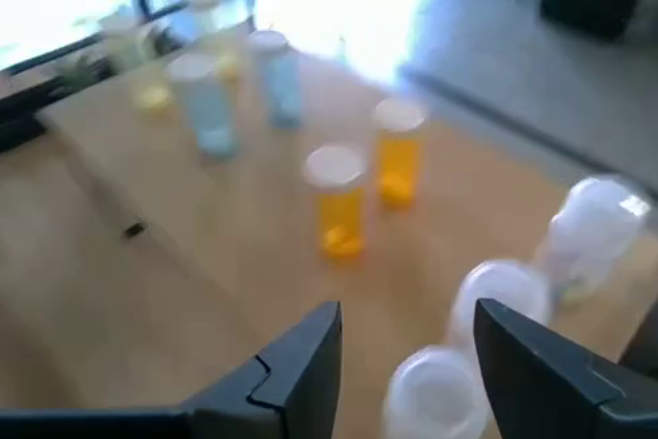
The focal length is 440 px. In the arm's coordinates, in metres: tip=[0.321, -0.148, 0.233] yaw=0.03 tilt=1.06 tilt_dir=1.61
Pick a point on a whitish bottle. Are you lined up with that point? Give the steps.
Whitish bottle: at (435, 395)
Where the gripper would land if it went straight down: (410, 371)
Offset right in the picture ≈ 0.008 m
Offset up in the picture ≈ -0.006 m
Picture right, in the arm's axes = (cos(yaw), sin(yaw)) = (cos(0.03), sin(0.03)) = (1.000, 0.030)
Picture up, in the arm's axes = (-sin(yaw), cos(yaw)) = (-0.030, 1.000)
Move = offset right × picture right + offset up × picture up = 0.008 × (1.000, 0.030) + (-0.006) × (-0.030, 1.000) = (0.008, -0.006) m
Target = tip + move = (0.321, -0.148) + (0.008, -0.006) = (0.329, -0.154) m
Length of the move = √(0.008² + (-0.006)²) = 0.010 m
Lined up (within 0.02 m)? 0.010 < 0.02, so yes
